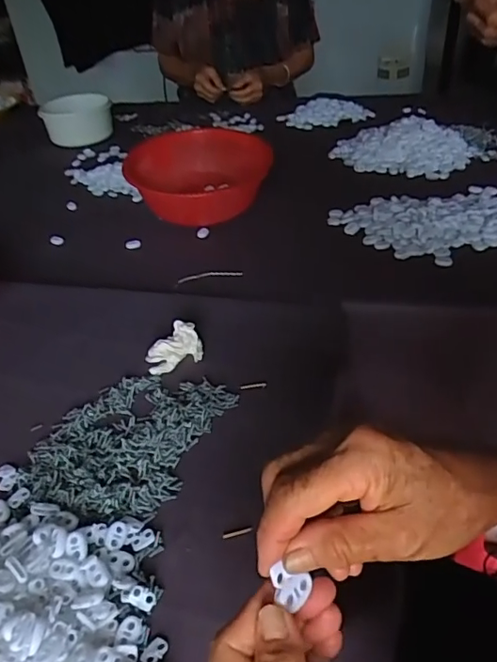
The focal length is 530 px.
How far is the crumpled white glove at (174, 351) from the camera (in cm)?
56.4
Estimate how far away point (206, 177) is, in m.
0.802
